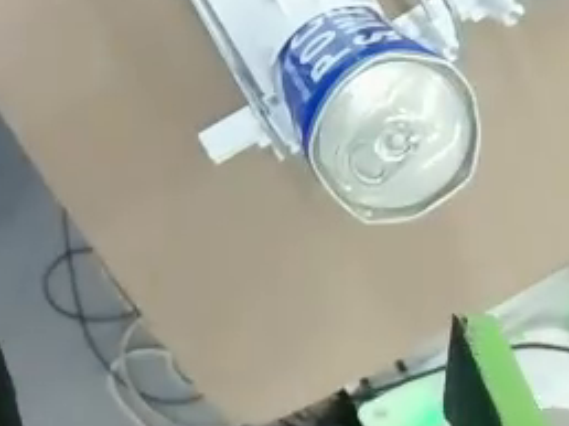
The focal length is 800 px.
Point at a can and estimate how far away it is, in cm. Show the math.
Position in the image: (382, 109)
Opposite edges: (310, 160), (444, 59)
Span in pixels = sqrt((444 - 310)^2 + (160 - 59)^2) = 168 px
True span ≈ 4.7 cm
Distance from the camera = focal length * true span / span in pixels = 800 * 4.7 / 168 = 22.4 cm
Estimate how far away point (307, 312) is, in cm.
40.2
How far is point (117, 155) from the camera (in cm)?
37.1
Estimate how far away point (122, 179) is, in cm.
37.4
